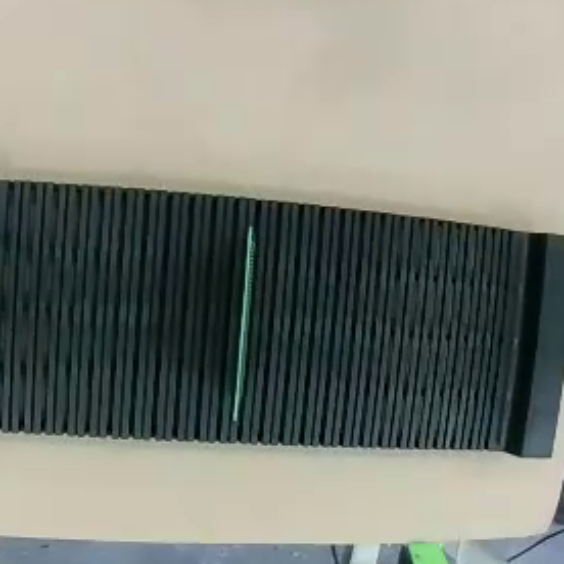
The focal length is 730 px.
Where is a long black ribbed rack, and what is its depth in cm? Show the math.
Position in the image: (95, 311)
Opposite edges: (242, 443), (254, 202)
Apparent size = √((254 - 242)² + (443 - 202)²) = 241 px
Real size ≈ 17.5 cm
Distance from the camera = focal length · real size / apparent size = 730 · 17.5 / 241 = 53.0 cm
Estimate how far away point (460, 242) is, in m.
0.532
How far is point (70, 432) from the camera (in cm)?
51.7
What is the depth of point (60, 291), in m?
0.503
